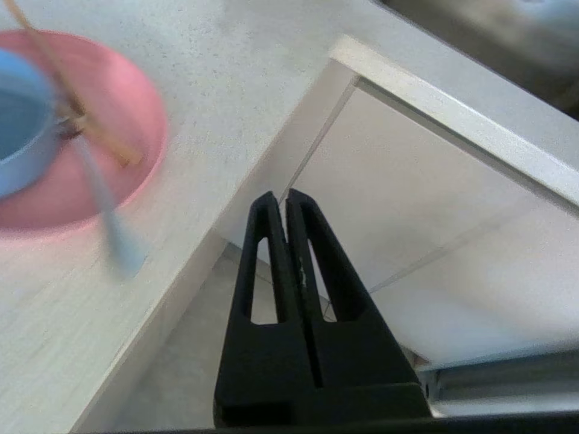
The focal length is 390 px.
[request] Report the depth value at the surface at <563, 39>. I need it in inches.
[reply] I'd say 33.5 inches.
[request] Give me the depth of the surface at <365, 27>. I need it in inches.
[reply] Depth: 21.0 inches.
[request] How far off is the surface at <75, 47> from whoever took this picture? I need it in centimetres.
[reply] Somewhere near 34.4 centimetres.
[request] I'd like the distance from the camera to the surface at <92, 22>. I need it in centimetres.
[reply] 39.6 centimetres.
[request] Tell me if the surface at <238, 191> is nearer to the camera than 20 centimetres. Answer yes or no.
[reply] No
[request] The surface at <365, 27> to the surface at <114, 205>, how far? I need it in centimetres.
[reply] I'd say 41.4 centimetres.
